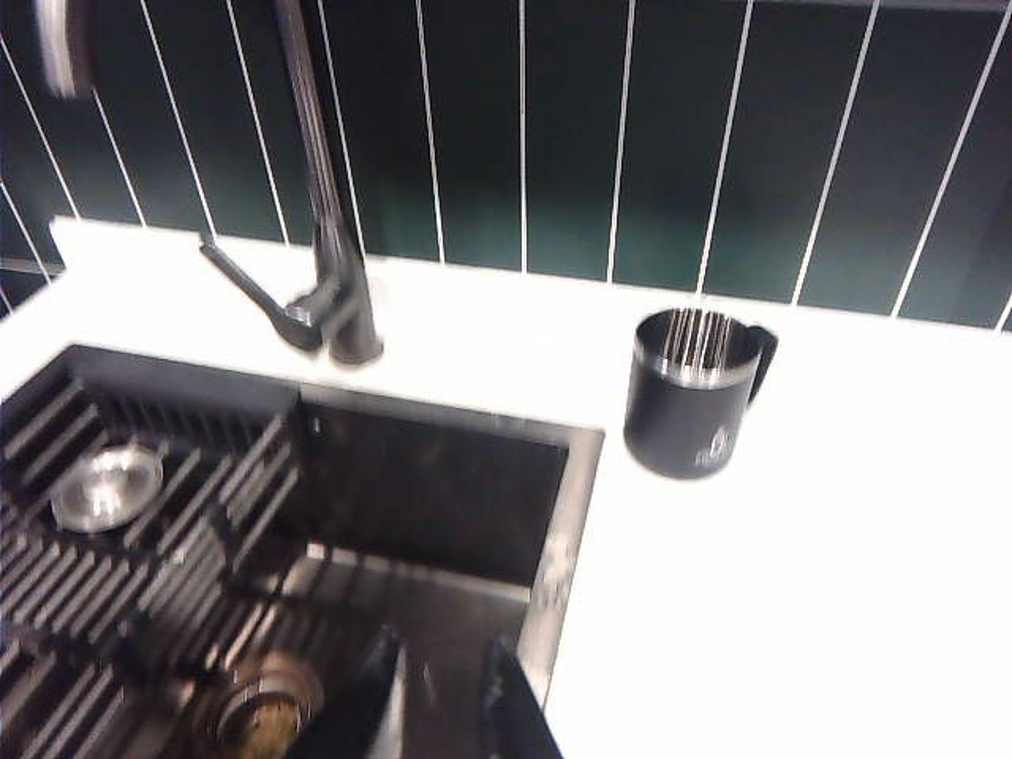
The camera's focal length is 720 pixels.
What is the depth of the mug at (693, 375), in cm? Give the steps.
True size ≈ 12.3 cm
Edge pixels: (661, 474), (715, 312)
Size in pixels = sqrt((715 - 661)^2 + (474 - 312)^2) = 171 px
Depth = focal length * true size / size in pixels = 720 * 12.3 / 171 = 51.8 cm
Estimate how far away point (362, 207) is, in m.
0.64
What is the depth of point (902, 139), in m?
0.50
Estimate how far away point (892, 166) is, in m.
0.51
